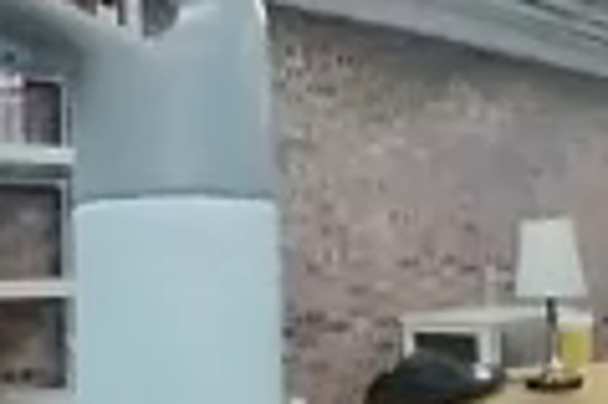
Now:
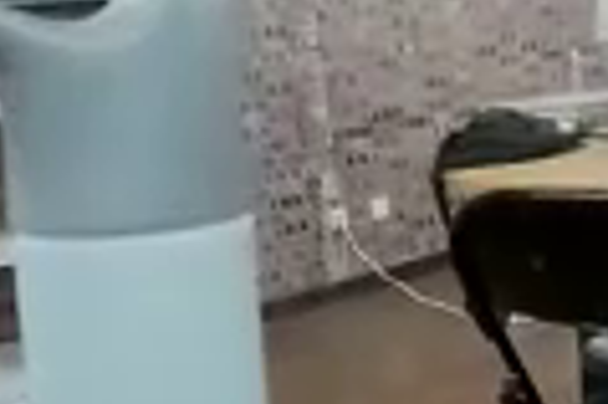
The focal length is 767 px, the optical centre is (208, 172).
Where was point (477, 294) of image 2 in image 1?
out of view
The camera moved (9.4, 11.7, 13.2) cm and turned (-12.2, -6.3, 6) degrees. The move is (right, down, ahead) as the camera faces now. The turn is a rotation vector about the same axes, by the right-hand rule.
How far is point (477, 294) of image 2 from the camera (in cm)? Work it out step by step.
Match in image 1: out of view, so can't triangulate
Depth ≈ 94.7 cm
